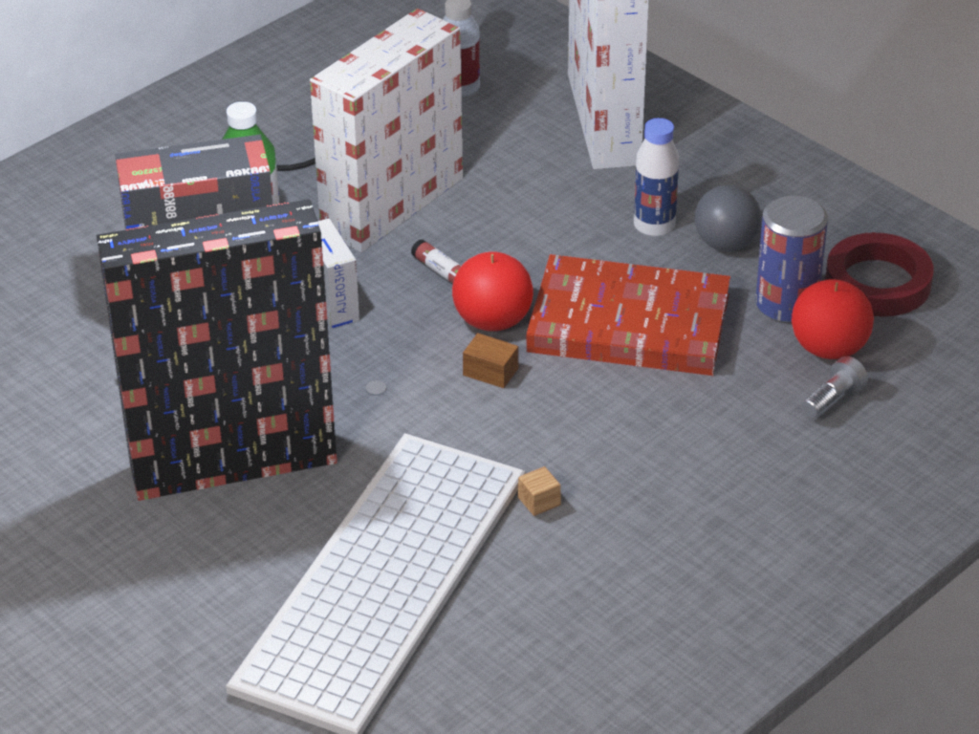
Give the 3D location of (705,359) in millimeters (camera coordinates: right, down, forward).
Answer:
(218, -7, 2433)

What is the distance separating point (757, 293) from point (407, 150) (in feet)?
1.334

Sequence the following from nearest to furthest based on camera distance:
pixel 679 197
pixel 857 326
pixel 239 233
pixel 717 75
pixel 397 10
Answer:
pixel 239 233 → pixel 857 326 → pixel 679 197 → pixel 397 10 → pixel 717 75

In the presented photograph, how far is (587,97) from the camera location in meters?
2.701

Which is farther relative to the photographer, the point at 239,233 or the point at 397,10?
the point at 397,10

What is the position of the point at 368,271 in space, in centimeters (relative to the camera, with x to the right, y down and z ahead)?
(-13.0, -10.2, 257.4)

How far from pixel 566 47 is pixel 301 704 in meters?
1.072

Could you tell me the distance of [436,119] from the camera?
8.538 feet

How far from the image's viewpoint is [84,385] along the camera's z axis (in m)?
2.440

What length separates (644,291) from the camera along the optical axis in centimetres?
250.8

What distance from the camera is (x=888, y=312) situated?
2508mm

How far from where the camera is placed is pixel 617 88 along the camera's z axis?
8.652 feet

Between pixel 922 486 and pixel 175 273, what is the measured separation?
0.747m

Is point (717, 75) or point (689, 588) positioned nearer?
point (689, 588)

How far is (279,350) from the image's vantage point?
88.09 inches

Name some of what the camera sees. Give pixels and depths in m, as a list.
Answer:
- coin [376,388]: 2.431 m
- book [629,314]: 2.479 m

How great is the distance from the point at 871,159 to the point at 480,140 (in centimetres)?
119.2

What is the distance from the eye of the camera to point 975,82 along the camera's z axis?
3.927 meters
